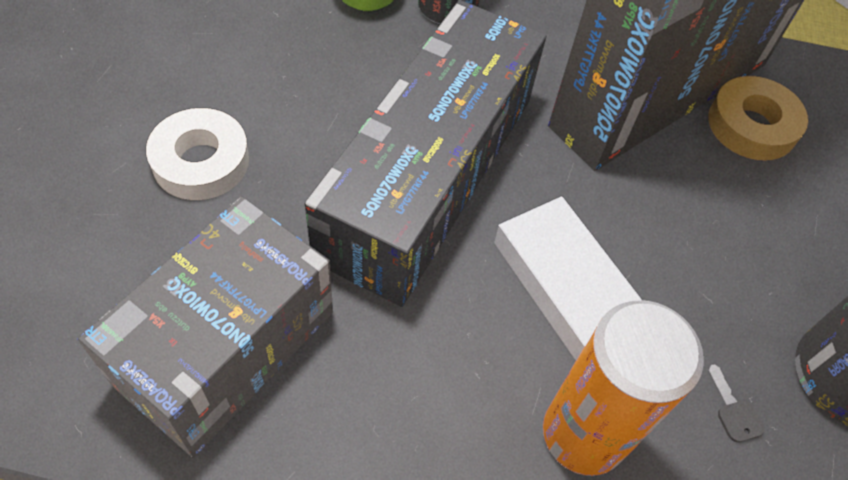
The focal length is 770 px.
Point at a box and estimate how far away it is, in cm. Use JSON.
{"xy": [563, 270], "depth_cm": 51.5}
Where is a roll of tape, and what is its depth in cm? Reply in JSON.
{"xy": [753, 133], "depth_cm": 59.9}
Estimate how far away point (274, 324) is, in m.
0.443
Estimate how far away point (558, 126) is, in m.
0.601
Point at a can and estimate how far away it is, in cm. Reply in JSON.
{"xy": [622, 386], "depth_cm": 36.0}
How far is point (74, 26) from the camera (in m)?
0.638
